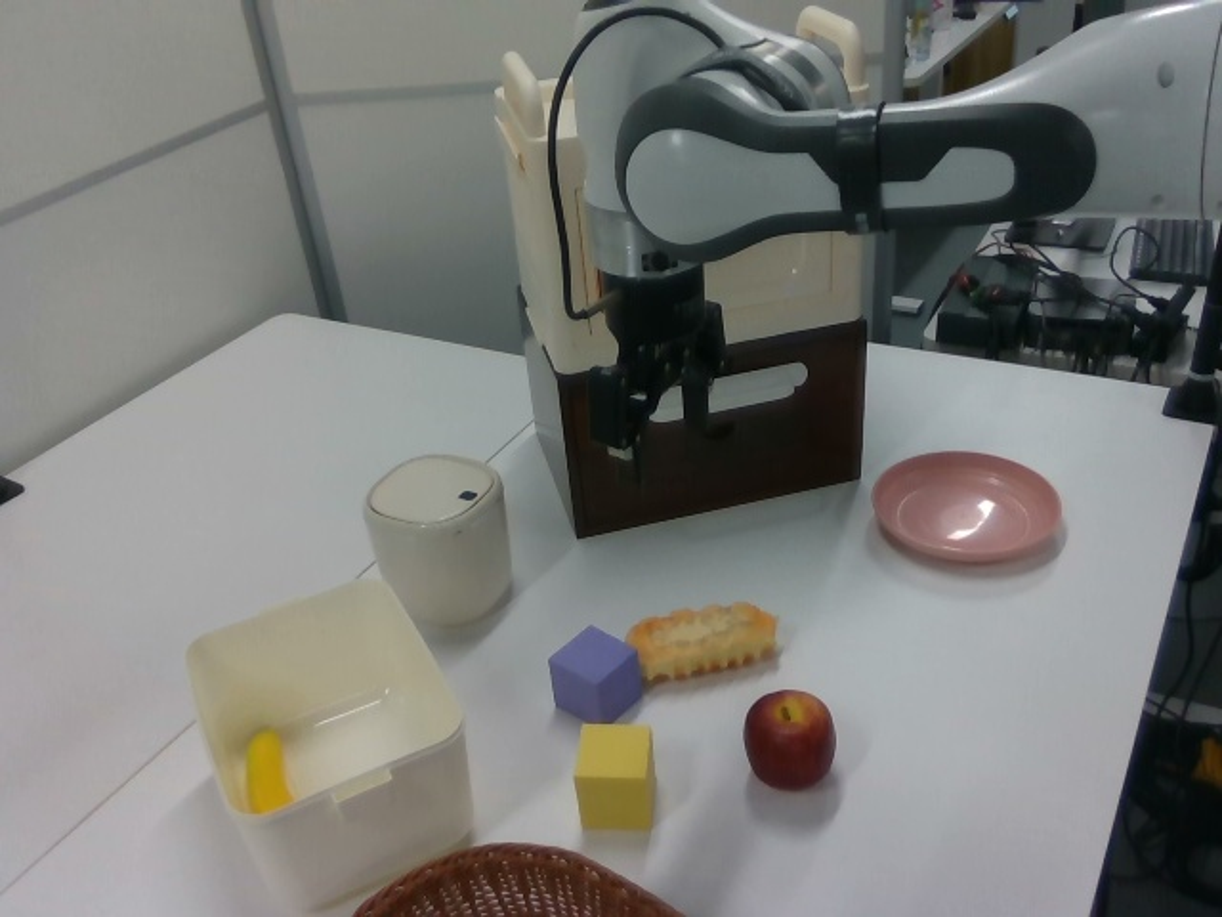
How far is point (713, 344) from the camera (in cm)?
92.4
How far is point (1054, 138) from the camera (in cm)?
57.4
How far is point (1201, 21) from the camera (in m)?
0.572
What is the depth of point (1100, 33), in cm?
59.7
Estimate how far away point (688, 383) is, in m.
0.939
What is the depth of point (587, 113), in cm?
75.6
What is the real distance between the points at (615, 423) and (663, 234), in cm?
19.9
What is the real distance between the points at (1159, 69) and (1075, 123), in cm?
4.7
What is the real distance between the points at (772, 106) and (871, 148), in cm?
8.0
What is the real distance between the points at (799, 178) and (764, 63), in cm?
10.4
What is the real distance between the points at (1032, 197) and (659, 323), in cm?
29.8
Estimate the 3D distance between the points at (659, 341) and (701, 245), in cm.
16.8
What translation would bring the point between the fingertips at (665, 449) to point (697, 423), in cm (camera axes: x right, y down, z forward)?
2.8, -2.2, 2.6
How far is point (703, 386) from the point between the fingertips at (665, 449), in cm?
6.0
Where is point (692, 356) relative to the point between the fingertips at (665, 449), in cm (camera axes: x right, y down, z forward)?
1.8, -7.1, -4.4
